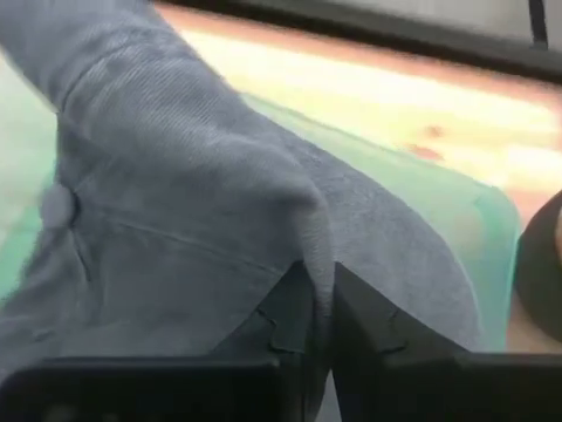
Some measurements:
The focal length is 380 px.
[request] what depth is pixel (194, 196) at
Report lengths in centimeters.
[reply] 13.5 cm
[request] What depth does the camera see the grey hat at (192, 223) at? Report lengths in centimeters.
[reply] 14.4 cm
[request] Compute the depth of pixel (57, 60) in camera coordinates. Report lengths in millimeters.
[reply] 143 mm
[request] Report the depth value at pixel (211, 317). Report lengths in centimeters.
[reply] 15.0 cm
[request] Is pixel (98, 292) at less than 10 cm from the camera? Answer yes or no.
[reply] no
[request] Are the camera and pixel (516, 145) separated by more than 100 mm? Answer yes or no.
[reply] yes
